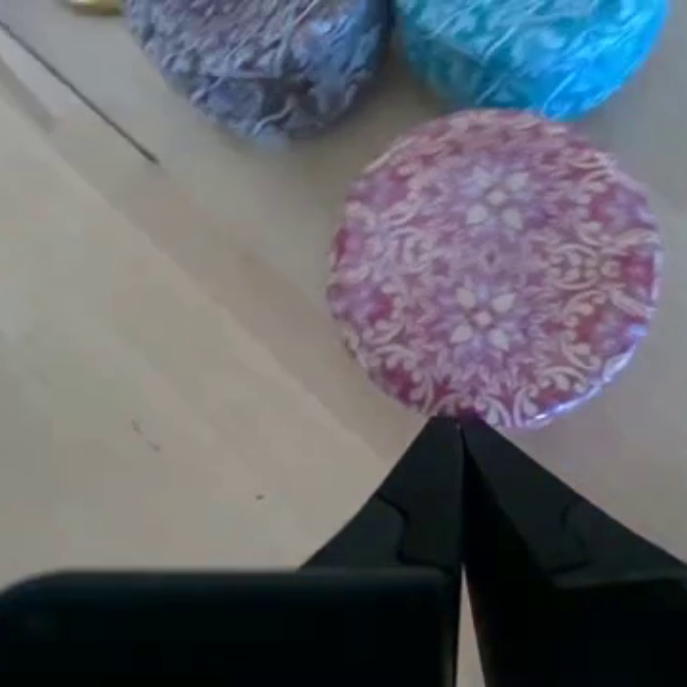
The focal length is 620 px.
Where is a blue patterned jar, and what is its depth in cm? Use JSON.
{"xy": [541, 56], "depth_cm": 12.2}
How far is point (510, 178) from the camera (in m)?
0.108
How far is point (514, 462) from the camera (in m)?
0.086
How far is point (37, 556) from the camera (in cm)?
31.0
